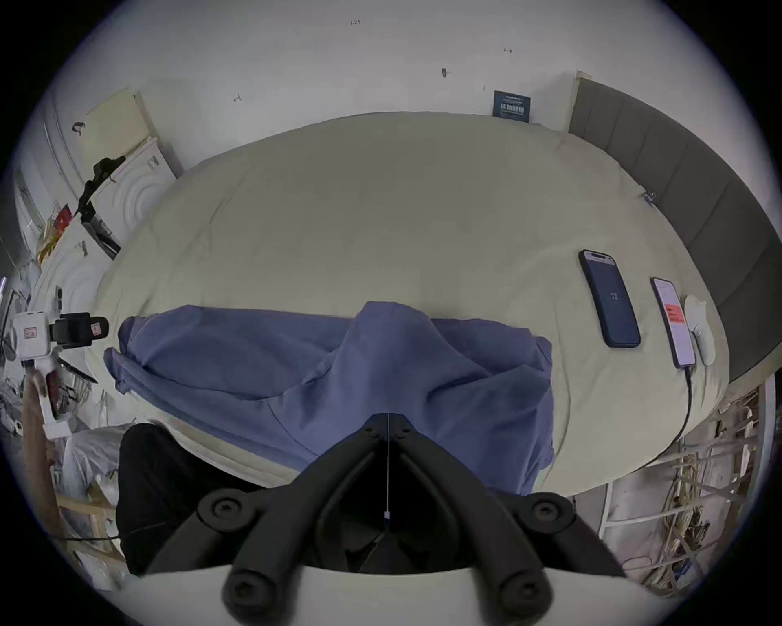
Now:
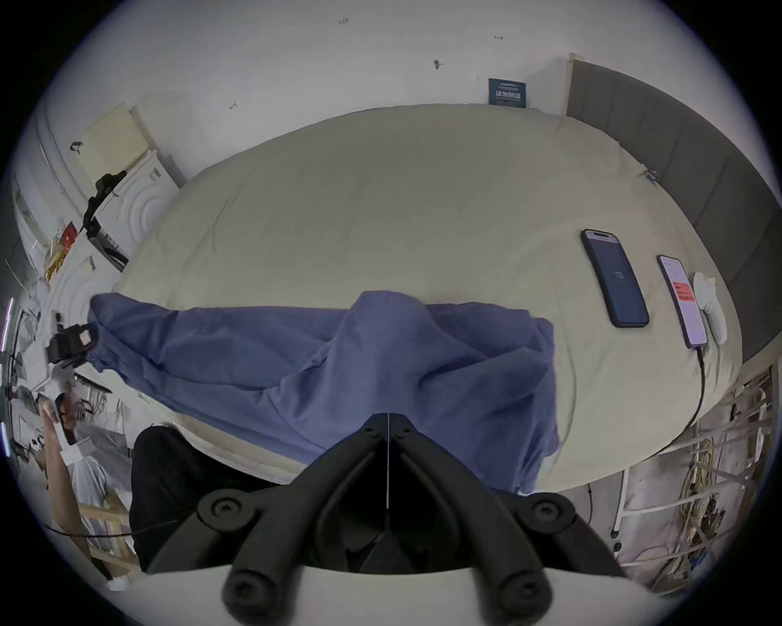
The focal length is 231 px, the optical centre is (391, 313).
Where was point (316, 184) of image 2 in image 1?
[318, 187]
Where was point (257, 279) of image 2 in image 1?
[254, 281]
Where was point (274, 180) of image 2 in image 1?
[275, 179]
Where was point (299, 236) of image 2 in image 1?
[300, 240]
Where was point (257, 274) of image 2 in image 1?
[255, 276]
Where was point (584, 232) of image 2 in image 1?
[582, 253]
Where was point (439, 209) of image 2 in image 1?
[443, 222]
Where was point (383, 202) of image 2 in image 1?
[387, 210]
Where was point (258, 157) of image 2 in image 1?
[259, 153]
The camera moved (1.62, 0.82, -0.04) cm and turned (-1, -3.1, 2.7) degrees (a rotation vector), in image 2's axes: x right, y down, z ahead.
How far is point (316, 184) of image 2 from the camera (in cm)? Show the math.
Match in image 1: (318, 187)
Lens distortion: too large to triangulate
Estimated depth: about 39.4 cm
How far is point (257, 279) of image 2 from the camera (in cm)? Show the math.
Match in image 1: (254, 281)
Lens distortion: too large to triangulate
Estimated depth: about 29.7 cm
